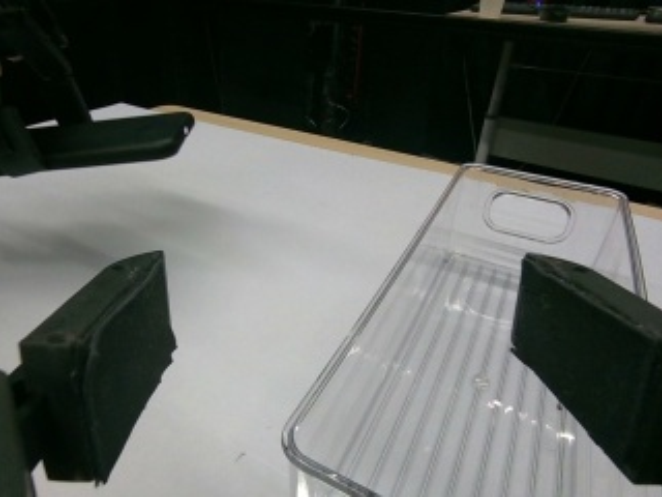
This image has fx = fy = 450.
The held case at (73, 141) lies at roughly twenty-seven centimetres from the camera.
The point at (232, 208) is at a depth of forty centimetres.
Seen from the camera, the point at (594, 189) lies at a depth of twenty-nine centimetres.
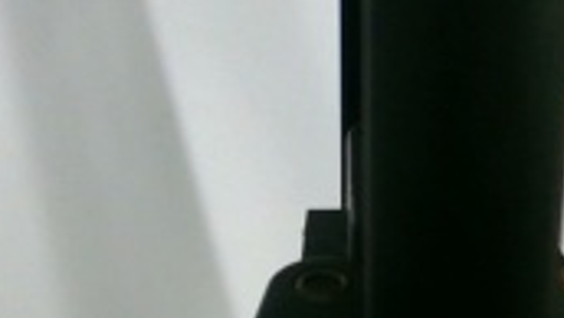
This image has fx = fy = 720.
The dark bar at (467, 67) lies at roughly four centimetres from the camera.
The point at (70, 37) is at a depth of twenty-two centimetres.
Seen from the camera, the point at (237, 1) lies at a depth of twenty-eight centimetres.
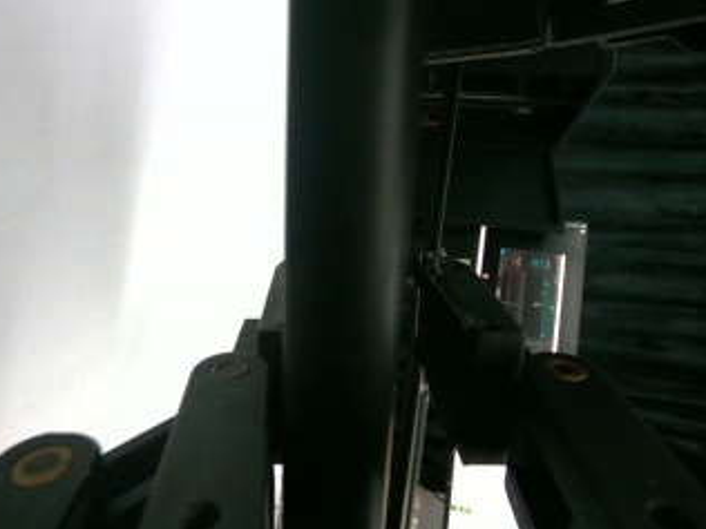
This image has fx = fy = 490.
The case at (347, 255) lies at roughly five centimetres from the camera.
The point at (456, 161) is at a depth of one hundred eighty-two centimetres.
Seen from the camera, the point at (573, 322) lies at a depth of one hundred sixty centimetres.
